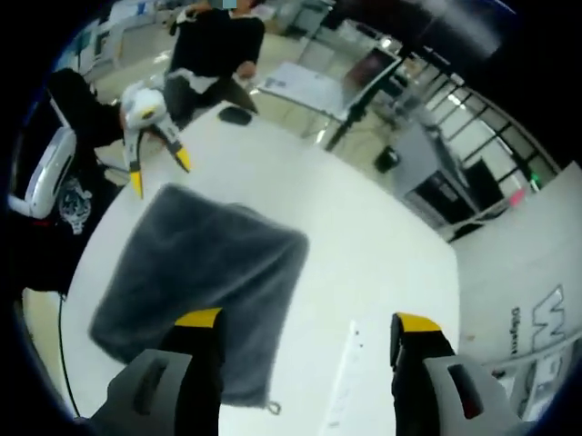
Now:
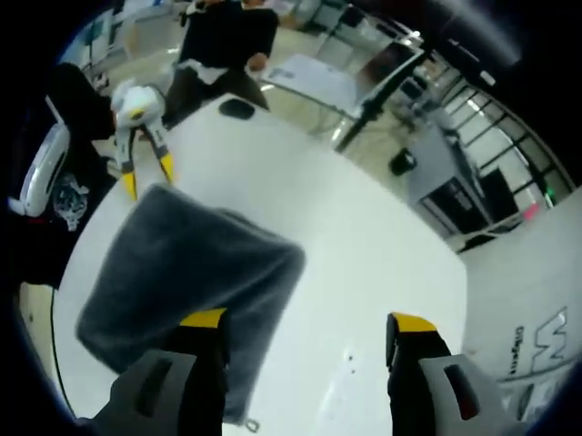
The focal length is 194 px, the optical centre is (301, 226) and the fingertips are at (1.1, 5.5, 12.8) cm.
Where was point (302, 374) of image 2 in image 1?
[315, 353]
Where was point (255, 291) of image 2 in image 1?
[268, 275]
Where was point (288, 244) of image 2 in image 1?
[293, 232]
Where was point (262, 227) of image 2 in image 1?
[269, 218]
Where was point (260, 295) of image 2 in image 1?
[272, 279]
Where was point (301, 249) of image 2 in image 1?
[304, 237]
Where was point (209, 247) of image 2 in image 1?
[224, 237]
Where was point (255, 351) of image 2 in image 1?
[271, 331]
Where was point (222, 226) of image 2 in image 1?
[234, 218]
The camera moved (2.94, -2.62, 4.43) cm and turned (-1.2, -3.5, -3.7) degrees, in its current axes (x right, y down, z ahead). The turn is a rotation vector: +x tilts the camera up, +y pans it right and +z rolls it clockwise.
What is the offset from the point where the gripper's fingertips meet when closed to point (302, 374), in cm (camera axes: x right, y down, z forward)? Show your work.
In image 1: (315, 353)
Lens distortion: too large to triangulate
Estimated depth: about 26.6 cm
Right of the camera: about 0.2 cm
Down from the camera: about 25.9 cm
Offset = (right, down, depth) - fingertips = (0.2, 25.9, 26.6) - (1.1, 5.5, 12.8) = (-0.9, 20.4, 13.8) cm
Is that point where the fingertips would close? no
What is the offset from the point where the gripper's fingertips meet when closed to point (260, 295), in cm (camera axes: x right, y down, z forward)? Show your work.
In image 1: (272, 279)
Lens distortion: too large to triangulate
Estimated depth: about 29.1 cm
Right of the camera: about -6.5 cm
Down from the camera: about 11.1 cm
Offset = (right, down, depth) - fingertips = (-6.5, 11.1, 29.1) - (1.1, 5.5, 12.8) = (-7.6, 5.6, 16.3) cm
Is that point where the fingertips would close? no
